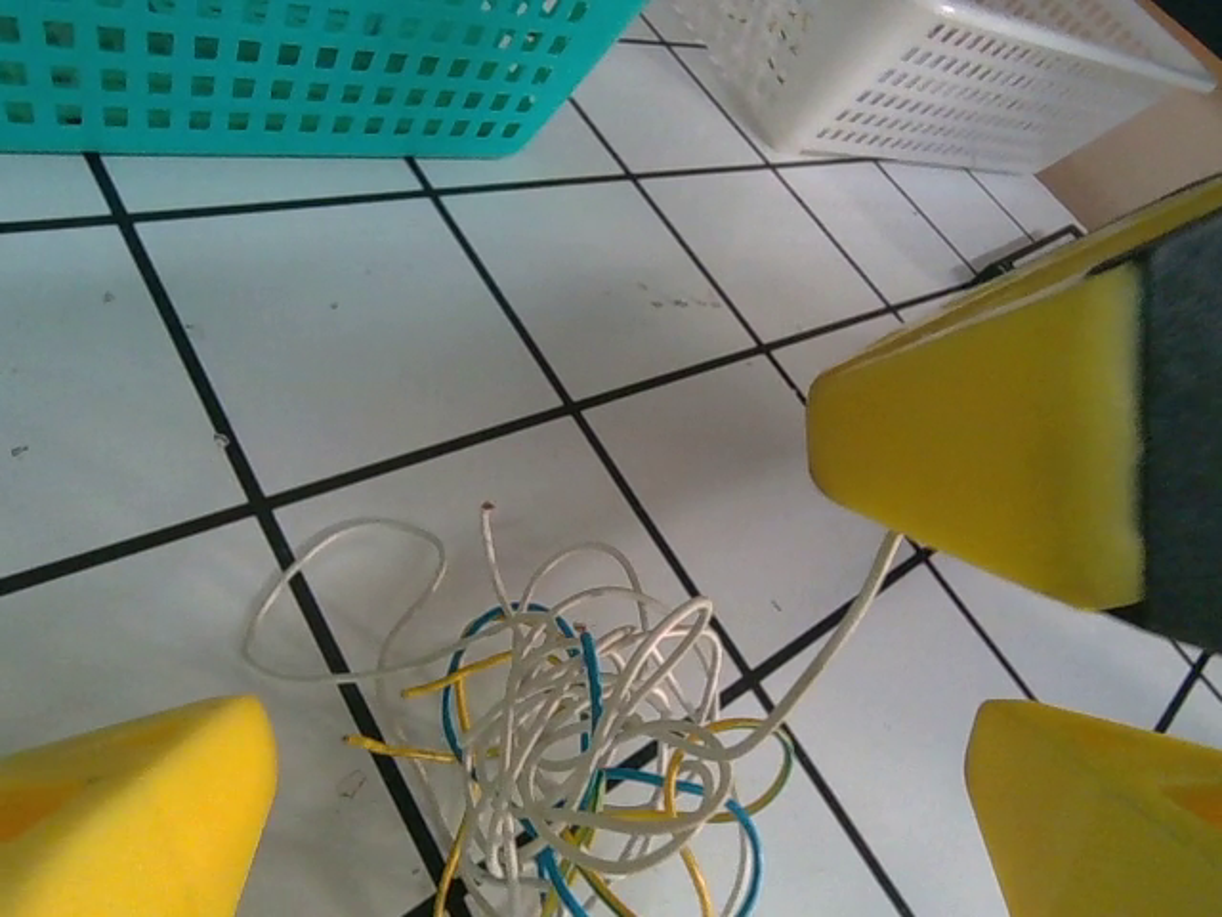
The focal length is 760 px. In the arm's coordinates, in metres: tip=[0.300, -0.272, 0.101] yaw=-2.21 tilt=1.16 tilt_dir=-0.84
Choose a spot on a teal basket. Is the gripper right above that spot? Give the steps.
Teal basket: pixel (205, 77)
Going straight down, the gripper lands at: (437, 860)
Gap right in the image: about -0.103 m
Gap up in the image: about 0.182 m
Image right, in the arm's axes = (cos(yaw), sin(yaw)) = (cos(-2.21), sin(-2.21)) = (-0.597, -0.803)
Image up, in the arm's axes = (-sin(yaw), cos(yaw)) = (0.803, -0.597)
Move = gap right * image right + gap up * image up = -0.103 * (-0.597, -0.803) + 0.182 * (0.803, -0.597) = (0.208, -0.026) m
Goal = tip + move = (0.300, -0.272) + (0.208, -0.026) = (0.508, -0.298) m
Length of the move = sqrt(0.208^2 + (-0.026)^2) = 0.210 m
Lined up (within 0.02 m)? 0.210 >= 0.02, so no
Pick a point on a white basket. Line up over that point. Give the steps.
White basket: pixel (986, 85)
Going straight down, the gripper lands at: (437, 860)
Gap right in the image: about 0.214 m
Gap up in the image: about 0.364 m
Image right, in the arm's axes = (cos(yaw), sin(yaw)) = (cos(-2.21), sin(-2.21)) = (-0.597, -0.803)
Image up, in the arm's axes = (-sin(yaw), cos(yaw)) = (0.803, -0.597)
Move = gap right * image right + gap up * image up = 0.214 * (-0.597, -0.803) + 0.364 * (0.803, -0.597) = (0.165, -0.389) m
Goal = tip + move = (0.300, -0.272) + (0.165, -0.389) = (0.465, -0.661) m
Length of the move = sqrt(0.165^2 + (-0.389)^2) = 0.423 m
Lined up before moving (within 0.02 m)? 0.423 >= 0.02, so no
